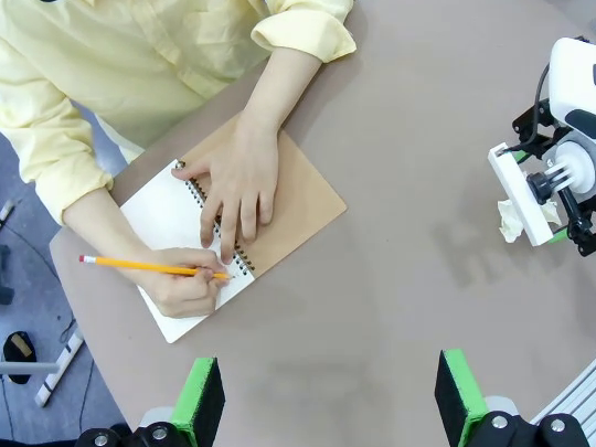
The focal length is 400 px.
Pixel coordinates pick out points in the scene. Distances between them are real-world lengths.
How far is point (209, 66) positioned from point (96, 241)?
31.0 centimetres

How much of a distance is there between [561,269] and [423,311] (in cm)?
17.7

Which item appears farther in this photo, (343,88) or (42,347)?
(42,347)

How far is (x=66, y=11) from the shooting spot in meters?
0.39

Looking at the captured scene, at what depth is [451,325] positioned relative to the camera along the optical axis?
41.2 centimetres

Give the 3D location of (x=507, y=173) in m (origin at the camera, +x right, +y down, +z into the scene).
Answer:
(0.145, -0.036, 0.251)

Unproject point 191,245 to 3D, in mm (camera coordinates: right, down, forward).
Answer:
(-137, 28, 502)

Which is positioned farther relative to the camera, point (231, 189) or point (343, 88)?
point (343, 88)

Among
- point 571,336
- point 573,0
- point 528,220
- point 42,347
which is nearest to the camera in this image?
point 528,220

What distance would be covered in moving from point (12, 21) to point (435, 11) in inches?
22.95

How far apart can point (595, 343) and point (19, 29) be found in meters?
0.80

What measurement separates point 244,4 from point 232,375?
20.41 inches

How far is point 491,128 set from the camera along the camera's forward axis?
0.46 m

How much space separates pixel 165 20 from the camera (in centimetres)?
48.1

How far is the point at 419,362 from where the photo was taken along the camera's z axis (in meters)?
0.41

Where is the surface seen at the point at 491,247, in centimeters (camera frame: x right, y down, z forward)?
(22.2, 2.7, 42.2)

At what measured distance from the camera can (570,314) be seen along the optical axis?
14.98 inches

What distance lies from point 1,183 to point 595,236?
8.195 feet

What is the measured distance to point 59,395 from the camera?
145.6 cm

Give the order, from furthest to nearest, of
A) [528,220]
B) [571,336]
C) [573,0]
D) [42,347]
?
[42,347] > [573,0] > [571,336] > [528,220]

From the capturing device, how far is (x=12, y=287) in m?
1.64

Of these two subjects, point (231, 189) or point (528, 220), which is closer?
point (528, 220)

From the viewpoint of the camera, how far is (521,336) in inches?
15.34
